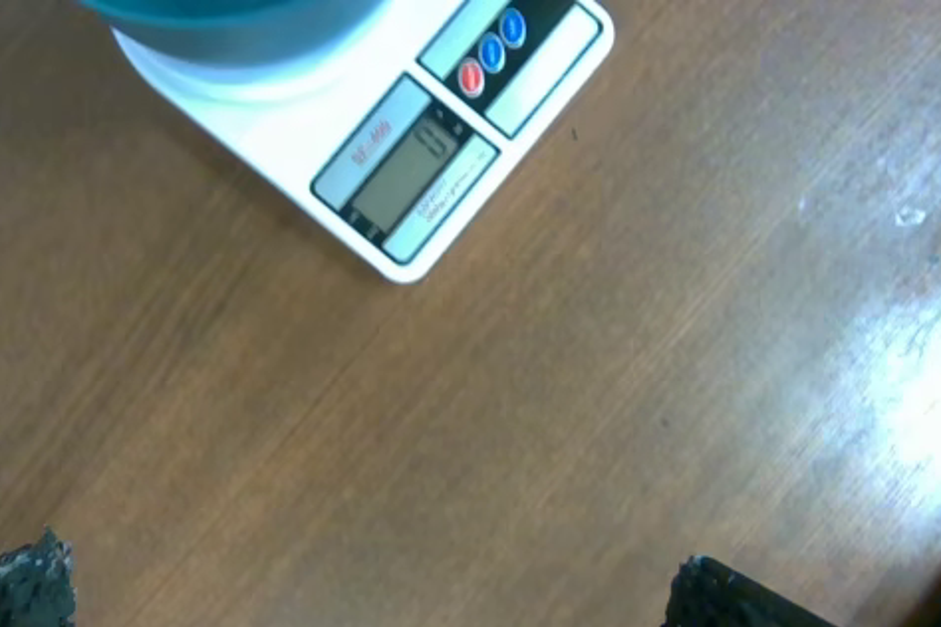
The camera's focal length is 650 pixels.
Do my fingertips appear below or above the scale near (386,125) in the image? below
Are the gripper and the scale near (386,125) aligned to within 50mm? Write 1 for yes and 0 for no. 1
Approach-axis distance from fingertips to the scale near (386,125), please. 228mm
